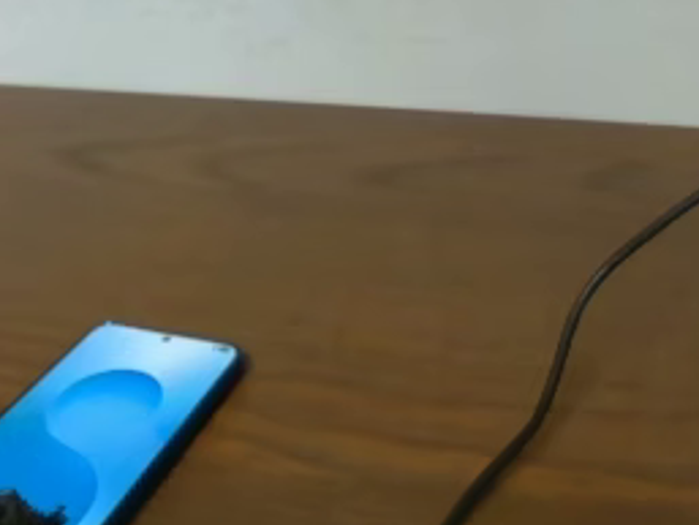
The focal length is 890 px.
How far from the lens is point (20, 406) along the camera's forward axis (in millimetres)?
363

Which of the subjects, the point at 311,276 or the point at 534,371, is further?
the point at 311,276

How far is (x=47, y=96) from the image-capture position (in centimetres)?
67.2

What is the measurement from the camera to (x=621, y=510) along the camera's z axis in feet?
0.993

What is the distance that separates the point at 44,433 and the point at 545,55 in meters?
0.389

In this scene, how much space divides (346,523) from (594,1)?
1.262 feet

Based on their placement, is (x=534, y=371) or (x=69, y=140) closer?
(x=534, y=371)

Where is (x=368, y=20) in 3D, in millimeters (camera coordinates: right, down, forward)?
(15, -163, 595)

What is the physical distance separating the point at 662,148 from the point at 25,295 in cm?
37.6

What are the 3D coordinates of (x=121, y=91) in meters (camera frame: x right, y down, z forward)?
(-0.165, -0.126, 0.674)

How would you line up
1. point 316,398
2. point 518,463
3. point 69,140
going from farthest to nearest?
point 69,140
point 316,398
point 518,463

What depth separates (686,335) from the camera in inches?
15.01

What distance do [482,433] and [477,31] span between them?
1.072 ft

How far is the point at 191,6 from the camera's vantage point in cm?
62.4

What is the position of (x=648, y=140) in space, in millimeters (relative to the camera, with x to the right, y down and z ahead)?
(195, -80, 554)

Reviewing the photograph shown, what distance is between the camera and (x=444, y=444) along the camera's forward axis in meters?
0.339

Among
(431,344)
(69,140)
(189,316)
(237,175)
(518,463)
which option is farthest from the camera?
(69,140)

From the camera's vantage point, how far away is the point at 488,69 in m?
0.591

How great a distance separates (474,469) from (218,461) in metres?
0.096

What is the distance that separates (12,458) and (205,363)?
78 mm

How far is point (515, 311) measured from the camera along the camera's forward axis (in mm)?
408

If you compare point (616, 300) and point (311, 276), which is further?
point (311, 276)

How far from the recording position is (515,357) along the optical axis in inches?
14.89
